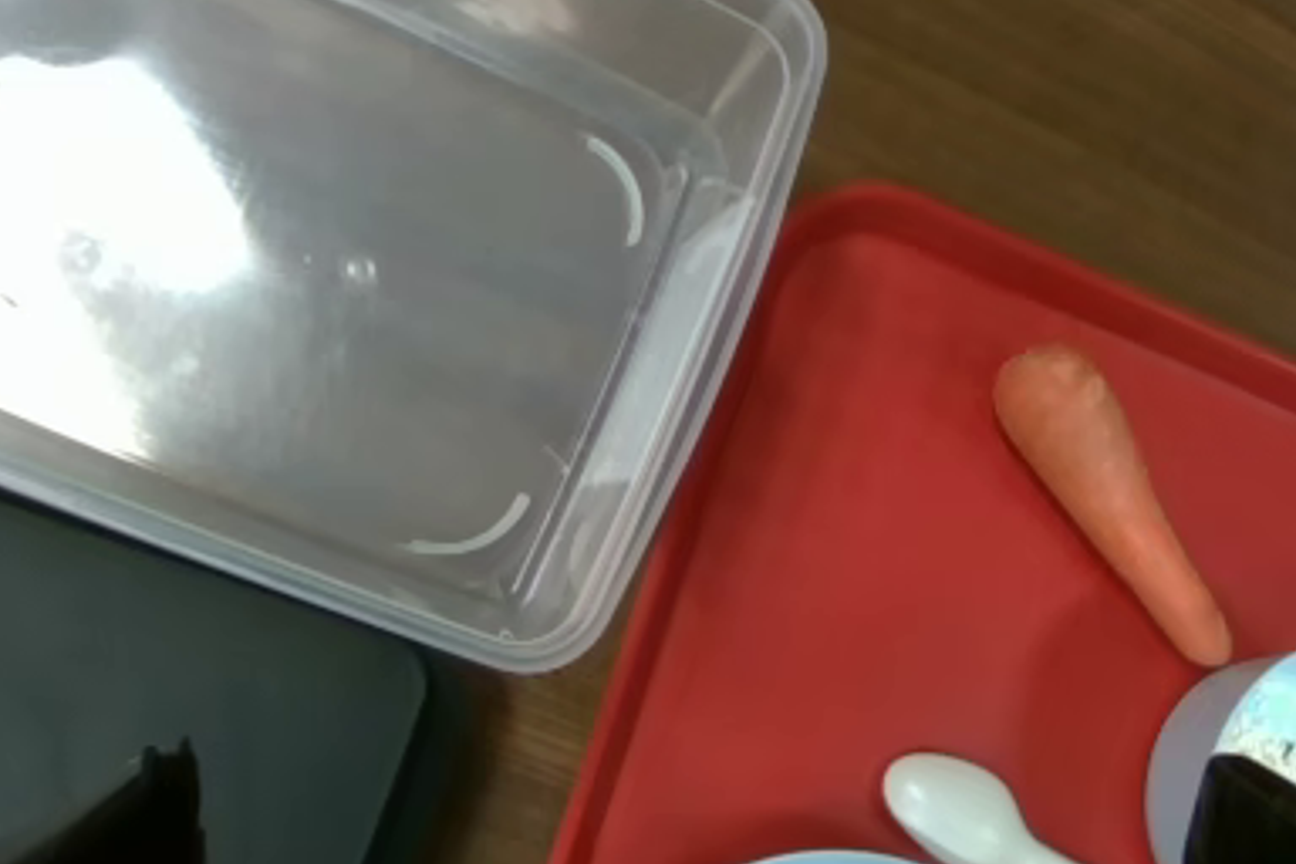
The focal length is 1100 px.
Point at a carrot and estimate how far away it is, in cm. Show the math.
Location: (1058, 406)
Opposite edges: (1021, 354), (1225, 660)
Size in the image = sqrt((1225 - 1021)**2 + (660 - 354)**2) = 368 px
Real size ~ 13.2 cm
Distance = focal length * real size / size in the image = 1100 * 13.2 / 368 = 39.5 cm
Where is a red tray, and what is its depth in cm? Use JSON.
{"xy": [885, 612], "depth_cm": 37.2}
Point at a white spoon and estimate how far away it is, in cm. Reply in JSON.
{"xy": [953, 804], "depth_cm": 35.6}
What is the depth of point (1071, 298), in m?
0.397
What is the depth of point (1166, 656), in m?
0.395
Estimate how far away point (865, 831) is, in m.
0.360
